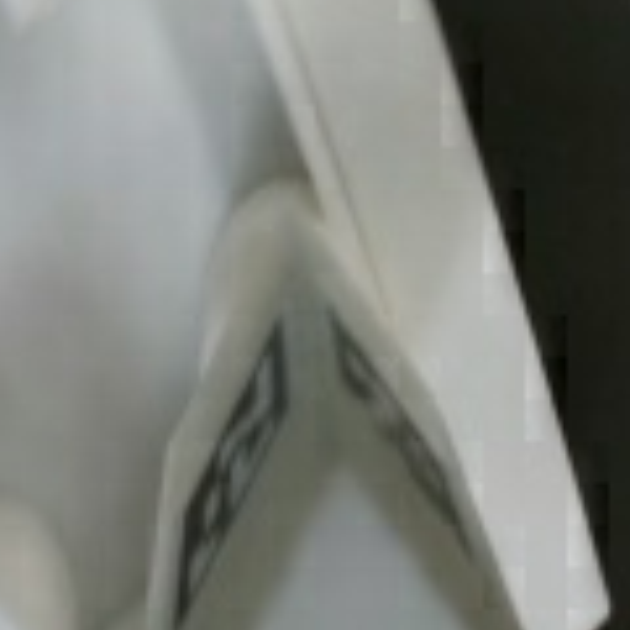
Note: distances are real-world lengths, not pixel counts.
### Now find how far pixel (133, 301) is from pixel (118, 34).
approximately 2.8 cm

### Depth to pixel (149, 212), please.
approximately 15.9 cm

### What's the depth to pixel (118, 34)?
approximately 15.4 cm

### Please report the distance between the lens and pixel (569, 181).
approximately 16.9 cm

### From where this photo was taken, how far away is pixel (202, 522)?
approximately 10.0 cm

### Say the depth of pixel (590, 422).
approximately 17.7 cm

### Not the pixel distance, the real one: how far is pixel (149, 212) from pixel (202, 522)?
approximately 6.6 cm

